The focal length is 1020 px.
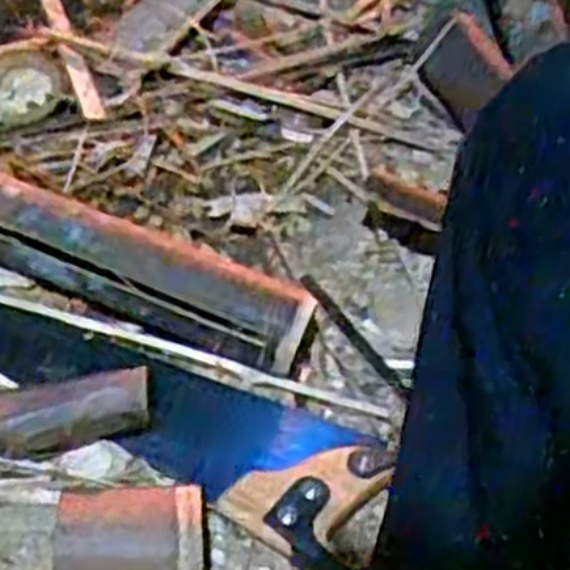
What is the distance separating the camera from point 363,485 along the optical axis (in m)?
0.695

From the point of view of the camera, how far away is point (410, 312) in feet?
2.713

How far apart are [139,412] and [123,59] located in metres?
0.361

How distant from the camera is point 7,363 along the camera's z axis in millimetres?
736

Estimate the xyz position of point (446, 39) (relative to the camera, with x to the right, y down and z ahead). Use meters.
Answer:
(0.150, -0.231, 0.990)

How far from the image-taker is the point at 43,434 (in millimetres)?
658

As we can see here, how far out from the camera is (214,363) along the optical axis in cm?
75.3

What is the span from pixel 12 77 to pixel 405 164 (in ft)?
1.159

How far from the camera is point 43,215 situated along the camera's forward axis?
0.734 meters

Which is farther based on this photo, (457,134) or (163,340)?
(457,134)

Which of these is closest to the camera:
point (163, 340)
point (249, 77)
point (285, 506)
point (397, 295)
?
point (285, 506)

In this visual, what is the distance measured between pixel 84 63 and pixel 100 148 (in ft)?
0.338

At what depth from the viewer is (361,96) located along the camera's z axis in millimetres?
957

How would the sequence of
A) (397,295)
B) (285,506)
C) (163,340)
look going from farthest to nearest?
(397,295) > (163,340) > (285,506)

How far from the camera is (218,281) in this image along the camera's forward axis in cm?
74.6

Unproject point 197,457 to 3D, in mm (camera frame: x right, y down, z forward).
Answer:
(-60, 119, 698)

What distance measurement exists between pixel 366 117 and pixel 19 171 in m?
0.321

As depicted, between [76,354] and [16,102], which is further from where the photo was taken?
[16,102]

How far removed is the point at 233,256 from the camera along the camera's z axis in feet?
2.772

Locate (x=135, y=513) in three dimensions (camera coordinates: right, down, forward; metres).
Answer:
(-0.092, 0.140, 0.620)

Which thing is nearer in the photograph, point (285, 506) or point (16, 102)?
point (285, 506)

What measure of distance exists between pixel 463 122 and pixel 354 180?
135mm

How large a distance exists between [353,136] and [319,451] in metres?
0.326
